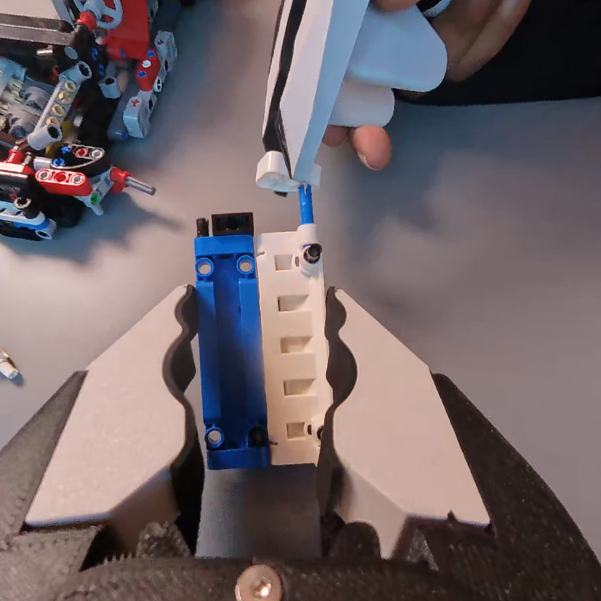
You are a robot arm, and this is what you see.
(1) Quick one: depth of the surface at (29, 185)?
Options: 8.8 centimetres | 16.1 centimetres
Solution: 16.1 centimetres
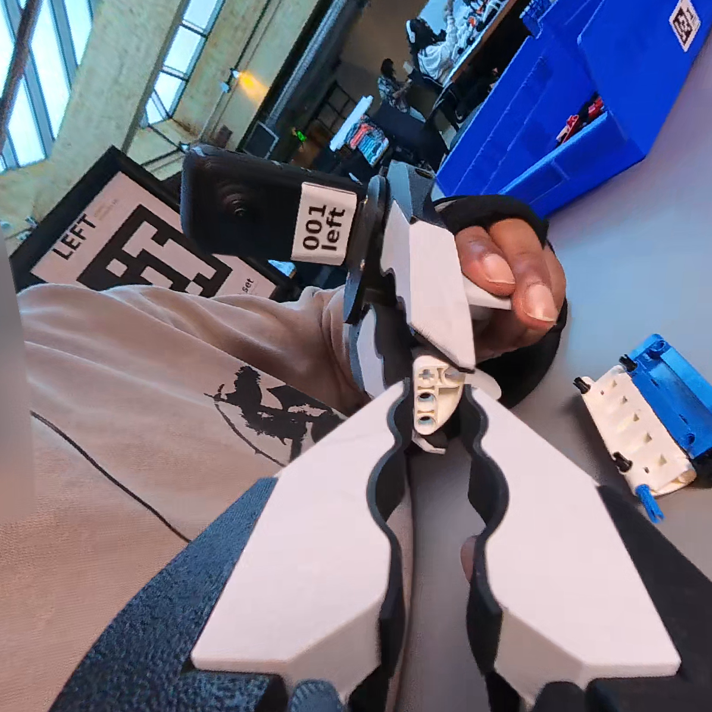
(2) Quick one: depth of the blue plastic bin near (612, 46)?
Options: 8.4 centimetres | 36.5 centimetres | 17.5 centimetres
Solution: 36.5 centimetres
